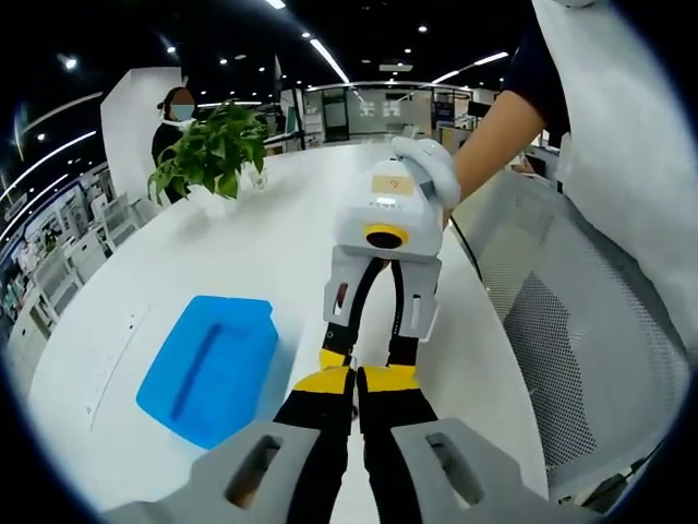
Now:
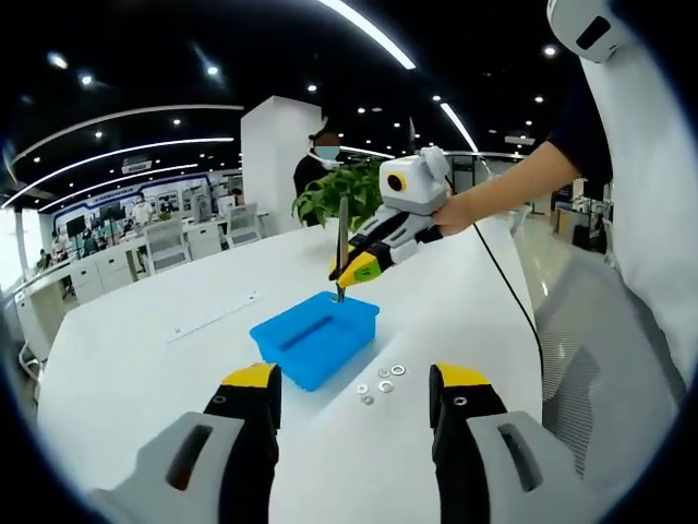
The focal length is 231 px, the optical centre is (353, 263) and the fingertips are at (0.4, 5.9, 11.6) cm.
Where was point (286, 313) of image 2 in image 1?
[167, 343]
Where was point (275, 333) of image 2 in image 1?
[163, 385]
